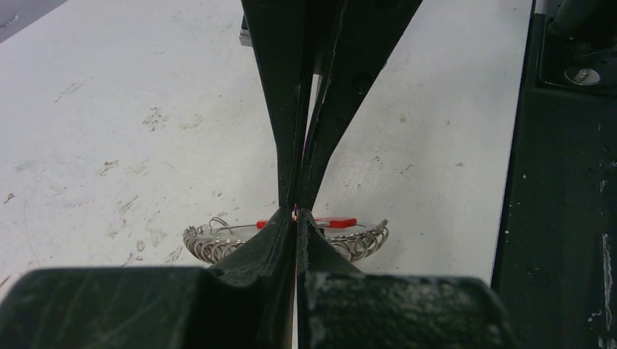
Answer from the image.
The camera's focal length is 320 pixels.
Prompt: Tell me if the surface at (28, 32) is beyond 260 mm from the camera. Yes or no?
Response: yes

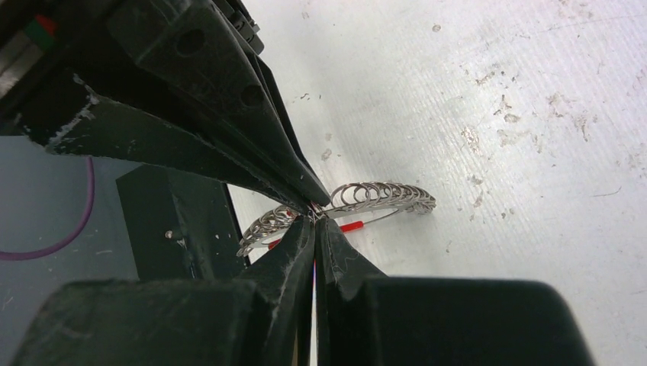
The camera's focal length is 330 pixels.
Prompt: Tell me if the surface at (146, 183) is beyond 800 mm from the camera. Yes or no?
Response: no

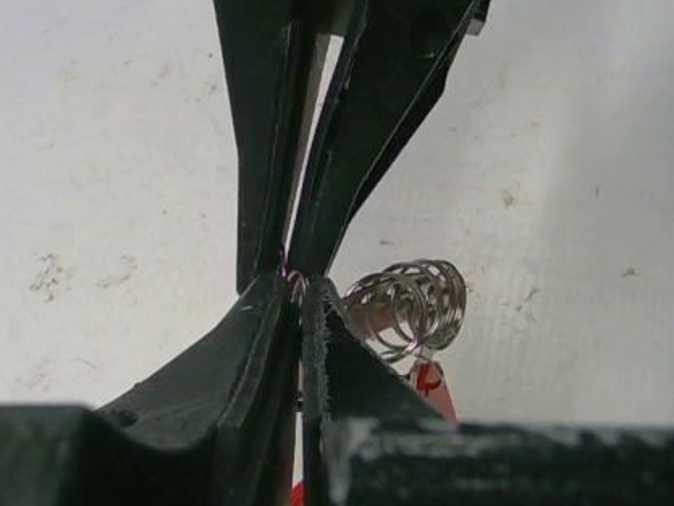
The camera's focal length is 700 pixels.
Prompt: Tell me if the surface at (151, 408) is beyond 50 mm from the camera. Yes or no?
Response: yes

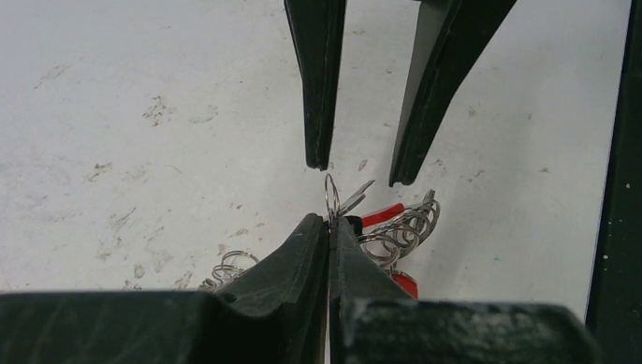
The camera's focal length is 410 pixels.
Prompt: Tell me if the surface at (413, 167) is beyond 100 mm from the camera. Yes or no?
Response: yes

